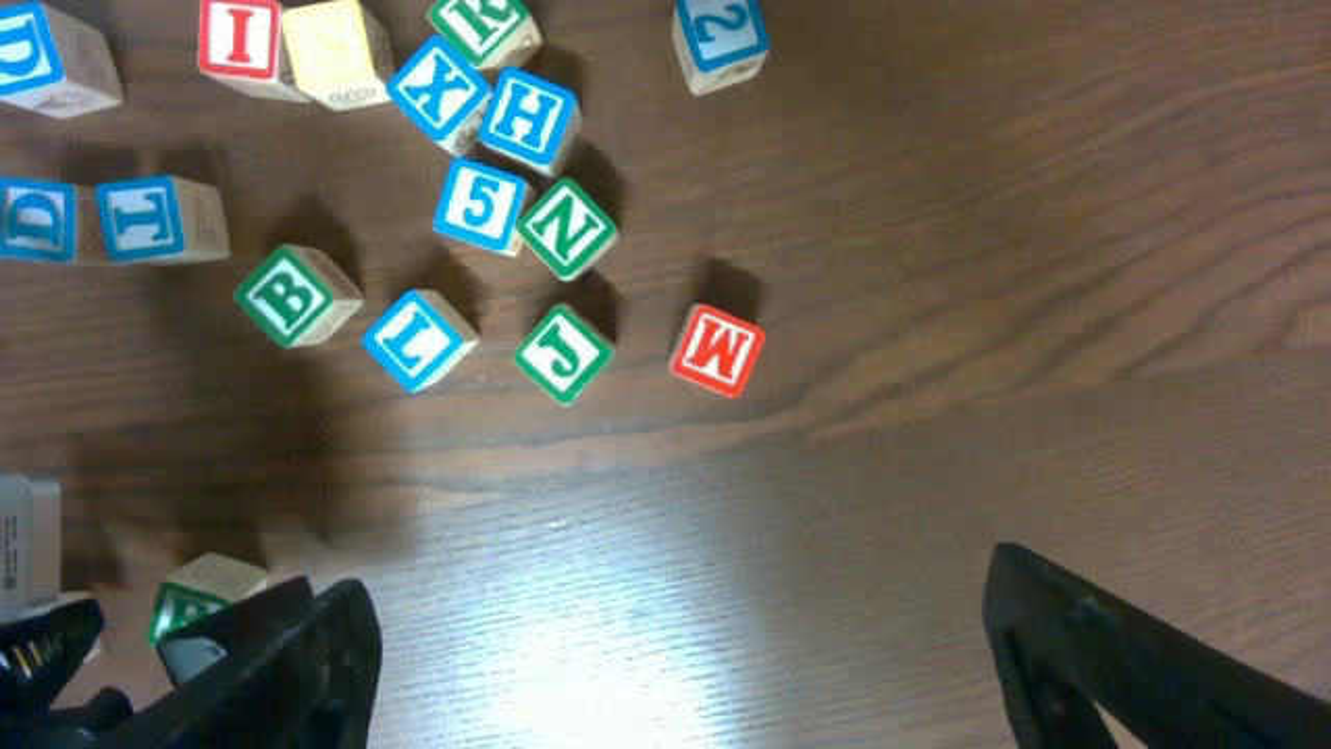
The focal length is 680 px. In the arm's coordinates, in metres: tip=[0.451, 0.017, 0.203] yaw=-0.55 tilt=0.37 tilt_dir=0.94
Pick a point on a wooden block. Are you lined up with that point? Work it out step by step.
Wooden block: pixel (57, 65)
Going straight down, the gripper lands at: (646, 422)
Error right in the image ≈ -0.223 m
Error up in the image ≈ 0.140 m
Image right, in the arm's axes = (cos(yaw), sin(yaw)) = (cos(-0.55), sin(-0.55)) = (0.853, -0.523)
Image up, in the arm's axes = (-sin(yaw), cos(yaw)) = (0.523, 0.853)
Move = error right × image right + error up × image up = -0.223 × (0.853, -0.523) + 0.140 × (0.523, 0.853) = (-0.117, 0.236) m
Target = tip + move = (0.451, 0.017) + (-0.117, 0.236) = (0.334, 0.253) m
Distance to move = √((-0.117)² + 0.236²) = 0.263 m
Lined up (within 0.02 m)? 0.263 ≥ 0.02, so no
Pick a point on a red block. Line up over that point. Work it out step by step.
Red block: pixel (718, 346)
Going straight down, the gripper lands at: (646, 422)
Error right in the image ≈ 0.029 m
Error up in the image ≈ 0.035 m
Image right, in the arm's axes = (cos(yaw), sin(yaw)) = (cos(-0.55), sin(-0.55)) = (0.853, -0.523)
Image up, in the arm's axes = (-sin(yaw), cos(yaw)) = (0.523, 0.853)
Move = error right × image right + error up × image up = 0.029 × (0.853, -0.523) + 0.035 × (0.523, 0.853) = (0.043, 0.015) m
Target = tip + move = (0.451, 0.017) + (0.043, 0.015) = (0.494, 0.032) m
Distance to move = √(0.043² + 0.015²) = 0.046 m
Lined up to begin with (within 0.02 m)? 0.046 ≥ 0.02, so no
